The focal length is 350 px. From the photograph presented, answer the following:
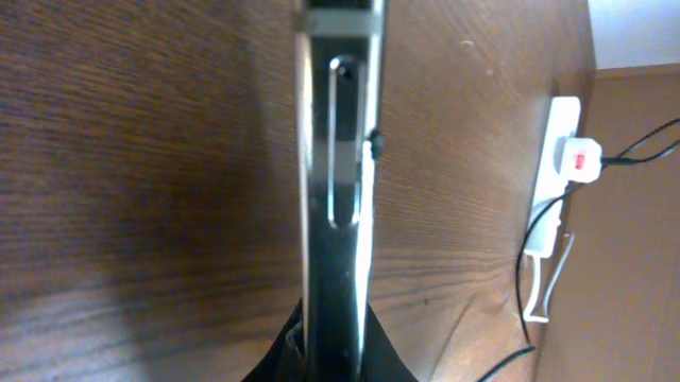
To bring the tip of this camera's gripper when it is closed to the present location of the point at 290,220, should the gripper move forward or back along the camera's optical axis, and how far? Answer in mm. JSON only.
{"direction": "forward", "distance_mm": 35}

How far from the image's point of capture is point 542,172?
43.7 centimetres

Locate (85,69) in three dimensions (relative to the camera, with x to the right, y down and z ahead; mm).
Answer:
(-57, -27, 77)

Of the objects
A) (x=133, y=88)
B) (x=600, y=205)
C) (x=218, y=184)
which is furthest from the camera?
(x=600, y=205)

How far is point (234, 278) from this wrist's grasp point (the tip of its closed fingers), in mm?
40

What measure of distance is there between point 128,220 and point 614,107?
0.932 meters

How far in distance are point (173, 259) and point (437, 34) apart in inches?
6.94

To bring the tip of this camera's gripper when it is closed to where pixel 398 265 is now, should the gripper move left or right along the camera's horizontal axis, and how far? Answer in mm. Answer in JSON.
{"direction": "right", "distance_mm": 34}

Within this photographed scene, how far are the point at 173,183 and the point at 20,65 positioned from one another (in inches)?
1.54

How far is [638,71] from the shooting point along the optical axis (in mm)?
712

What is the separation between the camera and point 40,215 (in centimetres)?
7.4

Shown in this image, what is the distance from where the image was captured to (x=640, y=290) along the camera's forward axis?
68.6 centimetres

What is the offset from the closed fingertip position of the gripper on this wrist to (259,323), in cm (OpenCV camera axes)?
(-2.9, 1.4, 3.1)

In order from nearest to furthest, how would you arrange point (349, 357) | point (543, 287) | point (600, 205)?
point (349, 357) → point (543, 287) → point (600, 205)

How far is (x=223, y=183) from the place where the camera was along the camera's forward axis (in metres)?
0.106

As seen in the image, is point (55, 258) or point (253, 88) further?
point (253, 88)

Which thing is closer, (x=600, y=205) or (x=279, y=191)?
(x=279, y=191)

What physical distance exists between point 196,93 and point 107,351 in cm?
7.2

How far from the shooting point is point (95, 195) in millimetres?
81

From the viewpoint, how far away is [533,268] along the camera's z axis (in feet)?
1.504

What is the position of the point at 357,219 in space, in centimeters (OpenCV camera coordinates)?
(0.3, 0.5, 5.8)

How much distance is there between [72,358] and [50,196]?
0.040 metres

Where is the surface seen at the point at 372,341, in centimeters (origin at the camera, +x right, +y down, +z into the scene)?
(0.6, 2.9, 6.7)

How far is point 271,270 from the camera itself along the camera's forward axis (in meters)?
0.126

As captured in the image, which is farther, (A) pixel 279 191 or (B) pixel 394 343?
(B) pixel 394 343

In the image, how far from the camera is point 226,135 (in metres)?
0.105

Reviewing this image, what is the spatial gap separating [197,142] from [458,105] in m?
0.181
